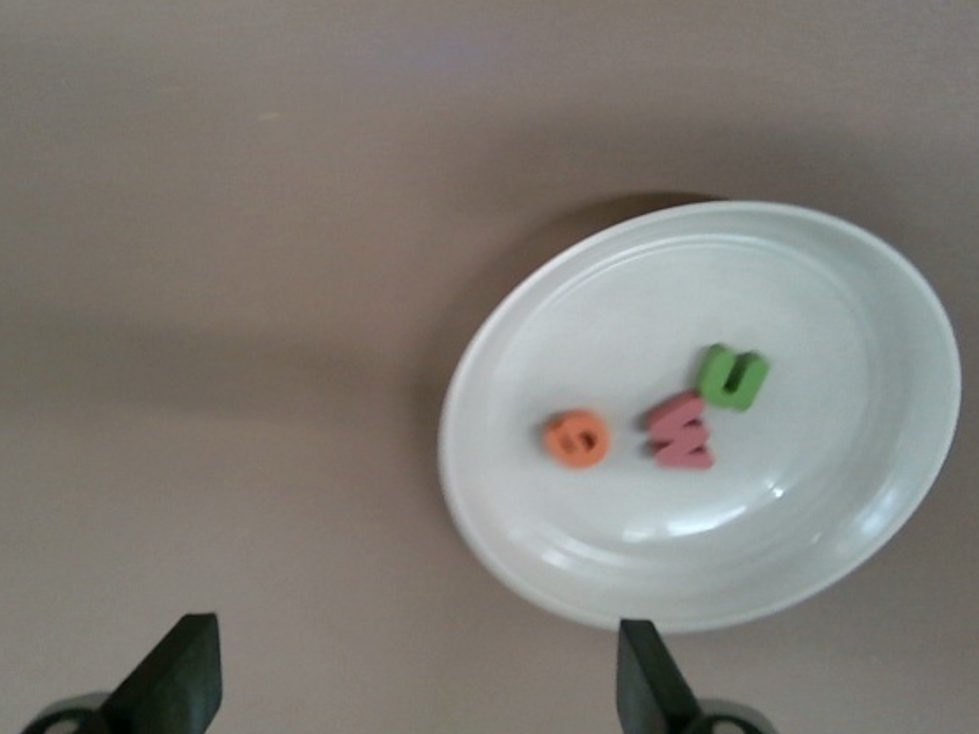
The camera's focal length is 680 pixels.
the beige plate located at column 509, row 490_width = 20 cm
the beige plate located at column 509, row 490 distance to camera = 29 cm
